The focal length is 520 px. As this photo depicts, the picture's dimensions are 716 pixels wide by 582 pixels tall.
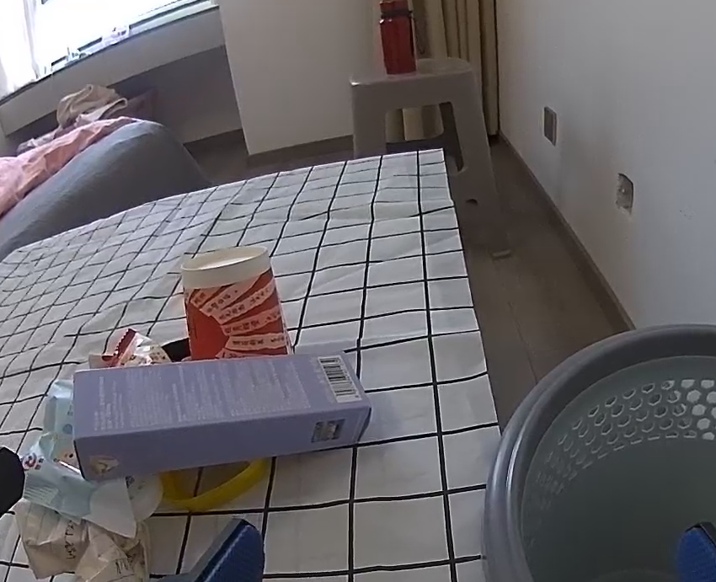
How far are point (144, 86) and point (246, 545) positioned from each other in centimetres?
284.4

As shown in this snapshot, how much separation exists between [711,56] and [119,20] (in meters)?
2.924

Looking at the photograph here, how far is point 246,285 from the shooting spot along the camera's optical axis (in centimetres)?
28.3

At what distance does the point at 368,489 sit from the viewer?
0.806ft

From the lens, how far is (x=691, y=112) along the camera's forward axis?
1.882ft

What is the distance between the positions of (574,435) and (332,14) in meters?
2.009

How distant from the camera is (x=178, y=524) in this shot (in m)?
0.252

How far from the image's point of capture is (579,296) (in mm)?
1049

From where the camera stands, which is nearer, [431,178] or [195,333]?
[195,333]

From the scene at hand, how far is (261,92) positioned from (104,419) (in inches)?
82.05

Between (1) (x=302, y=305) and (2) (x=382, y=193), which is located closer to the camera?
(1) (x=302, y=305)

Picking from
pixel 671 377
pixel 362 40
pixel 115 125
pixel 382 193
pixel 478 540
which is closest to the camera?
pixel 478 540

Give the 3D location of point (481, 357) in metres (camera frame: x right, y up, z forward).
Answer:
(0.074, -0.040, 0.304)

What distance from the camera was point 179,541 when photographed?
0.794ft

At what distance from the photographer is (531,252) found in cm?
122.9

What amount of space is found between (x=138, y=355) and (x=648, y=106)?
0.788 meters

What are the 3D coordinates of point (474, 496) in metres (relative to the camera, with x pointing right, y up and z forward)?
(0.054, -0.097, 0.227)

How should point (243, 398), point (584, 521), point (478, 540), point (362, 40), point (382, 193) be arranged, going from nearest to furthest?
point (478, 540), point (243, 398), point (584, 521), point (382, 193), point (362, 40)

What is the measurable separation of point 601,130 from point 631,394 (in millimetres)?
807

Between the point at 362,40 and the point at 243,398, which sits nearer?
the point at 243,398

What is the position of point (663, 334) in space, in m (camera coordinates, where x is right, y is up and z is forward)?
(0.177, -0.021, 0.264)

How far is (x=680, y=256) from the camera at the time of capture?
26.05 inches

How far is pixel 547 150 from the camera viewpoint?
4.339ft
